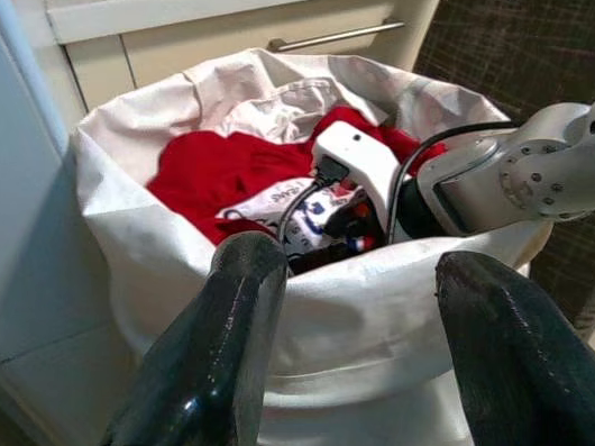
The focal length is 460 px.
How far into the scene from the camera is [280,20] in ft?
2.034

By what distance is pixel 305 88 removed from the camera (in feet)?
1.698

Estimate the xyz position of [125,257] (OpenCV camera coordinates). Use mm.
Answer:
(-108, 22, 288)

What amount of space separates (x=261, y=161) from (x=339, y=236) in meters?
0.128

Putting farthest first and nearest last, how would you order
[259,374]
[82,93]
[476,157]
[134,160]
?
[82,93]
[134,160]
[476,157]
[259,374]

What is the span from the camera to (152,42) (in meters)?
0.549

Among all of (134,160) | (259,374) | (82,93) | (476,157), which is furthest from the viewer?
(82,93)

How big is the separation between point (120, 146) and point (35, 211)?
8.3cm

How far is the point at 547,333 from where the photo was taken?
0.220ft

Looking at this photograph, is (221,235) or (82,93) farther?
(82,93)

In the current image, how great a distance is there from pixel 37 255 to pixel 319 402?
25.6 cm

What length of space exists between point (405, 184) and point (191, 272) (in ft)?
0.552

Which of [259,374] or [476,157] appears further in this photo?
[476,157]

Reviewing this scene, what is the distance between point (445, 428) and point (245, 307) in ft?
1.039

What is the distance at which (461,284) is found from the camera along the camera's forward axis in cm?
9.1

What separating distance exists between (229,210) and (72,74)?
279 millimetres

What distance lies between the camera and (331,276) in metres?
0.254

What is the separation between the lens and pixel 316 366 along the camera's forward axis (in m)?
0.279

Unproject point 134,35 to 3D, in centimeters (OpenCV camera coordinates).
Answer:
(-19.4, -22.3, 53.7)

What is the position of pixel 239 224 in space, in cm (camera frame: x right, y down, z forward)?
(-4.9, 0.1, 39.5)

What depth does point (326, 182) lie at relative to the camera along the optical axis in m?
0.344

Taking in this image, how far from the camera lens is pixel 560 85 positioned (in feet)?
1.539
